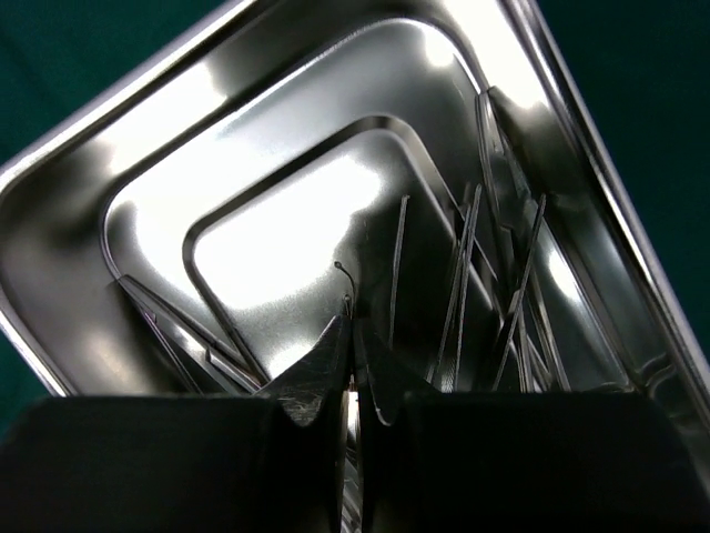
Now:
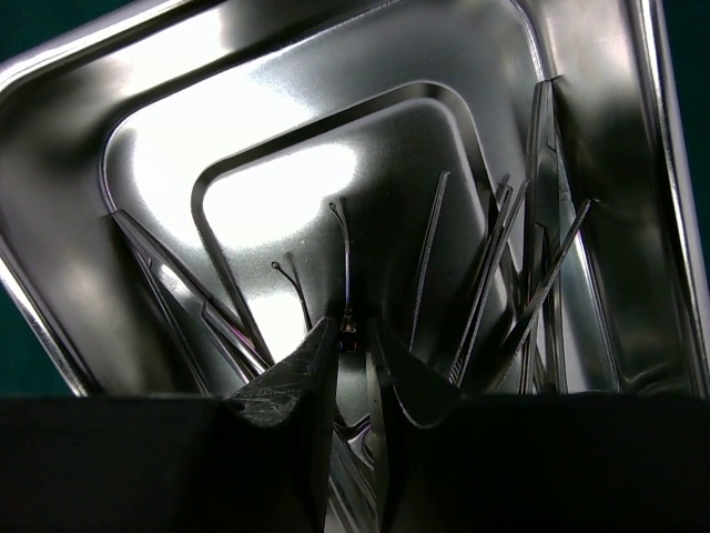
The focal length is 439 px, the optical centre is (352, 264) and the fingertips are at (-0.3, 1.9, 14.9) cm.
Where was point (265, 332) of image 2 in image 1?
[267, 368]
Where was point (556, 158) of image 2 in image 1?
[507, 161]
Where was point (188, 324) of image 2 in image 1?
[198, 373]
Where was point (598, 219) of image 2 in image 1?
[564, 212]
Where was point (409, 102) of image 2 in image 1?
[362, 135]
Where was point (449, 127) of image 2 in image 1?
[402, 151]
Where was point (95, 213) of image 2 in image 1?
[102, 282]
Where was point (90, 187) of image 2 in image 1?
[94, 259]
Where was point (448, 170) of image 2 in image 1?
[407, 194]
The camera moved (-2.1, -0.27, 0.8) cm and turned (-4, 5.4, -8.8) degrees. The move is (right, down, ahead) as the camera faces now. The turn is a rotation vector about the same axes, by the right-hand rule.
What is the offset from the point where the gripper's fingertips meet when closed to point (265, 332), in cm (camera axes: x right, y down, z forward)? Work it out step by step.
Match in image 1: (267, 368)
Lens distortion: small
Corrected for the turn = (267, 368) rotated by (4, -5.4, 8.8) degrees = (212, 321)
Parallax in x = 212 - 265 = -53 px
Pixels from centre = 212 - 352 = -140 px
Depth = (focal length · move right - pixels from centre · move ahead) / parallax = (439 · (-2.1) - (-140) · 0.8) / (-53) = (-921.9 - (-112)) / (-53) = -809.9 / (-53) = 15.3 cm
Right of the camera = (x - centre x) · depth / focal length = (265 - 352) · 15.3 / 439 = -3.0 cm
Down from the camera = (y - centre y) · depth / focal length = (332 - 264) · 15.3 / 439 = 2.4 cm
Offset = (right, down, depth) - fingertips = (-3.0, 2.4, 15.3) - (-0.3, 1.9, 14.9) = (-2.7, 0.5, 0.4) cm
Between the fingers? maybe
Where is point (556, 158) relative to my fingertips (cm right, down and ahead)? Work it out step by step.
Match in image 1: (507, 161)
Lens distortion: small
Corrected for the turn = (507, 161) rotated by (4, -5.4, 8.8) degrees = (480, 153)
Parallax in x = 480 - 556 = -76 px
Pixels from centre = 480 - 352 = 128 px
Depth = (focal length · move right - pixels from centre · move ahead) / parallax = (439 · (-2.1) - 128 · 0.8) / (-76) = (-921.9 - 102.4) / (-76) = -1024.3 / (-76) = 13.5 cm
Right of the camera = (x - centre x) · depth / focal length = (556 - 352) · 13.5 / 439 = 6.3 cm
Down from the camera = (y - centre y) · depth / focal length = (158 - 264) · 13.5 / 439 = -3.3 cm
Offset = (right, down, depth) - fingertips = (6.3, -3.3, 13.5) - (-0.3, 1.9, 14.9) = (6.6, -5.2, -1.4) cm
Between the fingers? no
